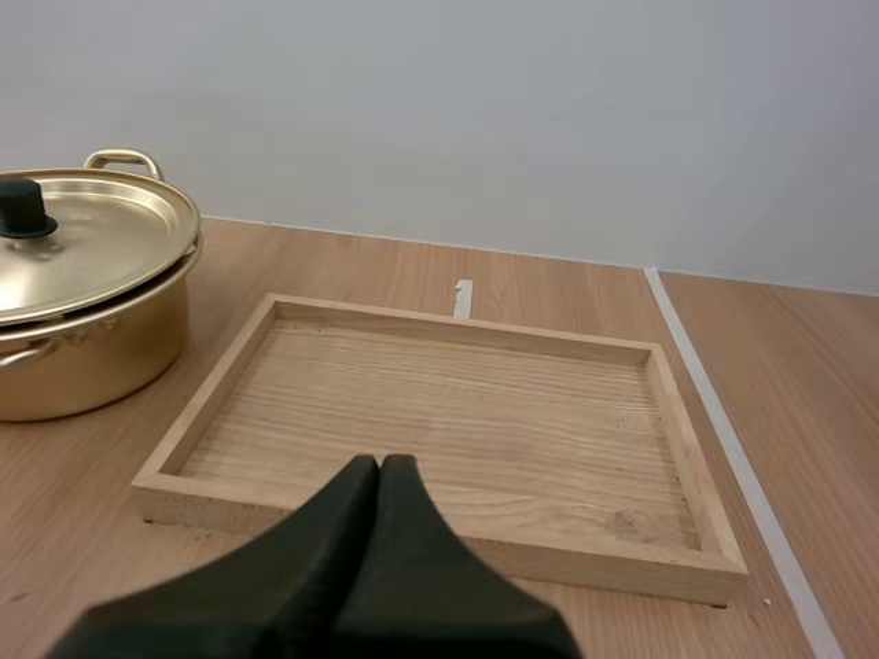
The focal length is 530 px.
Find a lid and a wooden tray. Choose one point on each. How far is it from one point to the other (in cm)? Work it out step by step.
Lid: pixel (87, 234), depth ≈ 28.9 cm
Wooden tray: pixel (554, 442), depth ≈ 28.7 cm
Offset across the image ≈ 27.9 cm
Depth offset = 28.9 - 28.7 = 0.2 cm
Straight-line distance = √(offset across the image² + depth offset²) = √(27.9² + 0.2²) = 27.9 cm
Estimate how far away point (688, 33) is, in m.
0.37
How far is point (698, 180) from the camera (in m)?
0.43
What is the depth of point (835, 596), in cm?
23.5
